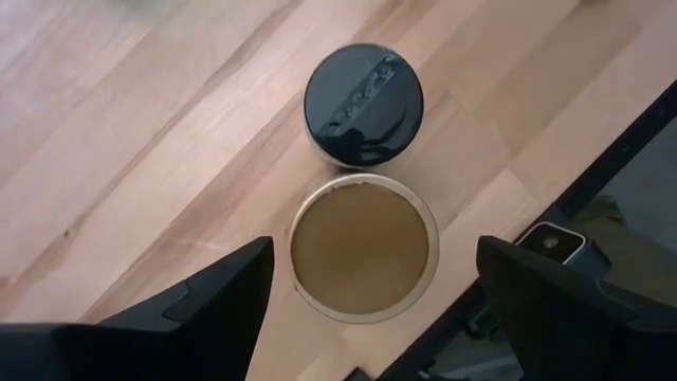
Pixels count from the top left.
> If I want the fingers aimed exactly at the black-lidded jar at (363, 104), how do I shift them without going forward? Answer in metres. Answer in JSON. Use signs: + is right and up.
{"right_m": -0.002, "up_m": 0.043}
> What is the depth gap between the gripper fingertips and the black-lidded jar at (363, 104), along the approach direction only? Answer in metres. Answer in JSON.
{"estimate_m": 0.032}
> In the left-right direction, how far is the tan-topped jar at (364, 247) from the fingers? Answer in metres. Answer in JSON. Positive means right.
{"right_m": -0.001}
